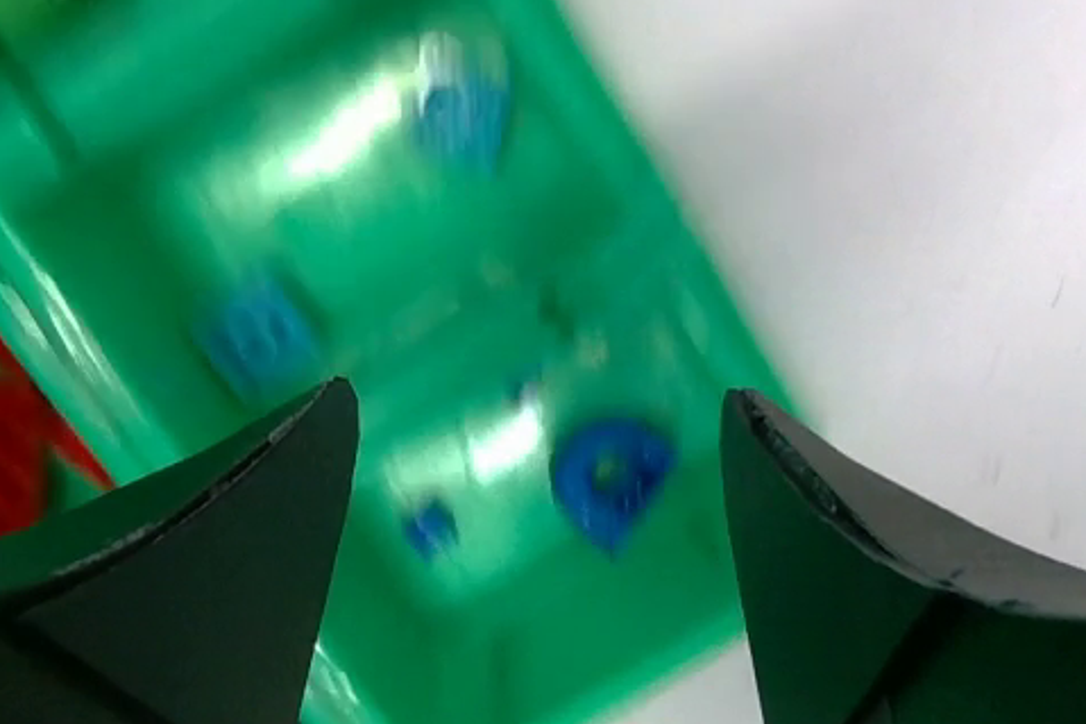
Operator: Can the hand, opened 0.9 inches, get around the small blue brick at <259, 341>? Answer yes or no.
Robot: No
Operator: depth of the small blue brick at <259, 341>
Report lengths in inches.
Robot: 12.1
